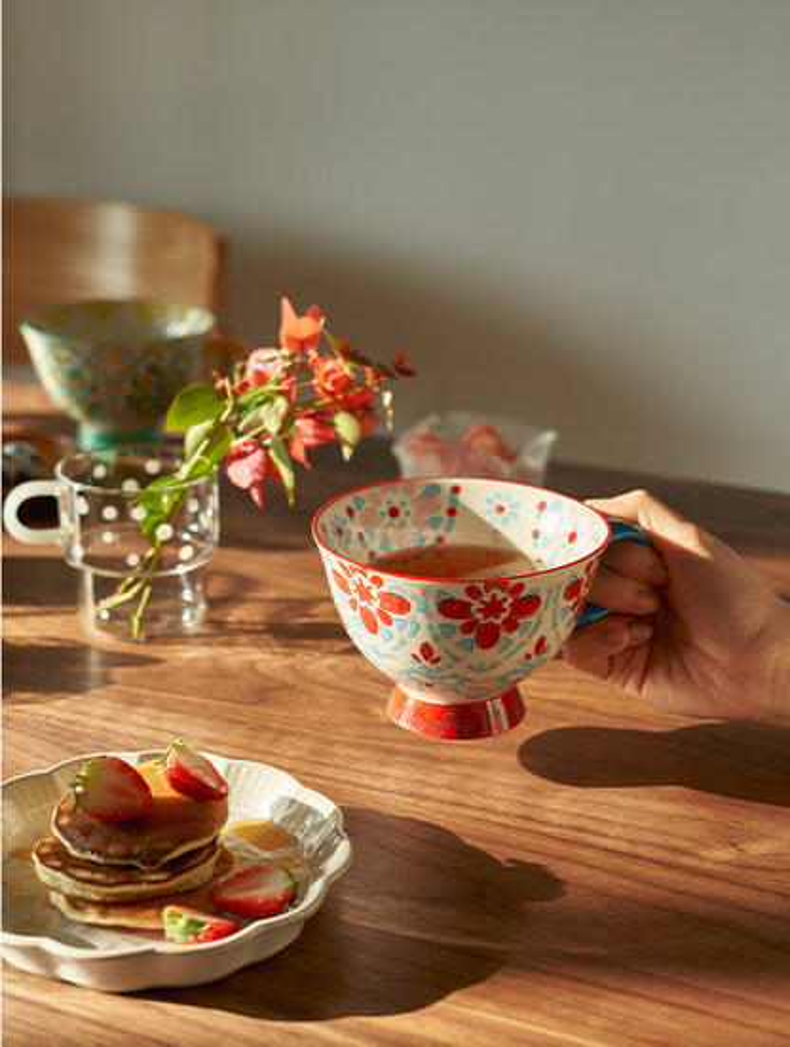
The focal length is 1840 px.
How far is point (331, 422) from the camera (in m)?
0.831
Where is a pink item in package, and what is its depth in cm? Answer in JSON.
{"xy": [475, 447], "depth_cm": 104.0}
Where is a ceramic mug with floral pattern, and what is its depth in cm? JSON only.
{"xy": [462, 591], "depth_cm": 71.0}
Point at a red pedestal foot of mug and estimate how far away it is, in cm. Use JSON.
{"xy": [456, 715], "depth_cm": 76.5}
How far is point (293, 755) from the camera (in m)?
0.760
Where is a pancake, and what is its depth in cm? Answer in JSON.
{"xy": [120, 875], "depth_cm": 64.0}
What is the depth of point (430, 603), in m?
0.714
